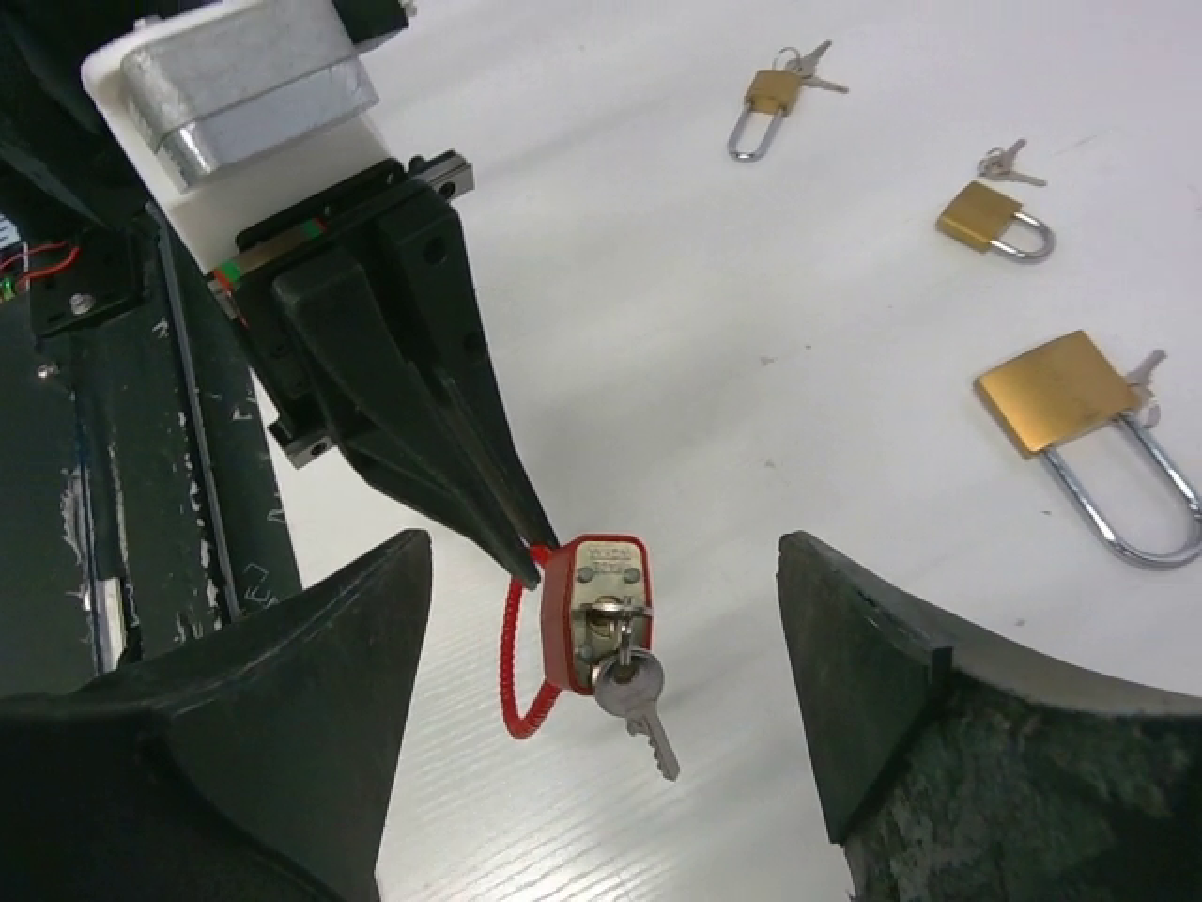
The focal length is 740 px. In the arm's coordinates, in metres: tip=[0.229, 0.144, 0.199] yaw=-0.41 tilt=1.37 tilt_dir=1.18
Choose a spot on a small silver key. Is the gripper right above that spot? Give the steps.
Small silver key: at (628, 699)
Where the gripper would land: (616, 584)
Offset right in the picture ≈ 0.002 m
Offset up in the picture ≈ -0.025 m
Picture right, in the arm's axes = (cos(yaw), sin(yaw)) = (cos(-0.41), sin(-0.41)) = (0.917, -0.399)
Picture up, in the arm's axes = (-sin(yaw), cos(yaw)) = (0.399, 0.917)
Move = offset right × picture right + offset up × picture up = 0.002 × (0.917, -0.399) + (-0.025) × (0.399, 0.917) = (-0.008, -0.024) m
Target = tip + move = (0.229, 0.144) + (-0.008, -0.024) = (0.221, 0.120) m
Distance to move = √((-0.008)² + (-0.024)²) = 0.025 m
Lined up (within 0.02 m)? 0.025 ≥ 0.02, so no
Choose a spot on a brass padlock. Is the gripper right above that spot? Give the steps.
Brass padlock: at (979, 215)
Where the gripper would land: (616, 584)
Offset right in the picture ≈ 0.187 m
Offset up in the picture ≈ 0.258 m
Picture right, in the arm's axes = (cos(yaw), sin(yaw)) = (cos(-0.41), sin(-0.41)) = (0.917, -0.399)
Picture up, in the arm's axes = (-sin(yaw), cos(yaw)) = (0.399, 0.917)
Move = offset right × picture right + offset up × picture up = 0.187 × (0.917, -0.399) + 0.258 × (0.399, 0.917) = (0.274, 0.162) m
Target = tip + move = (0.229, 0.144) + (0.274, 0.162) = (0.503, 0.306) m
Distance to move = √(0.274² + 0.162²) = 0.318 m
Lined up (within 0.02 m)? 0.318 ≥ 0.02, so no
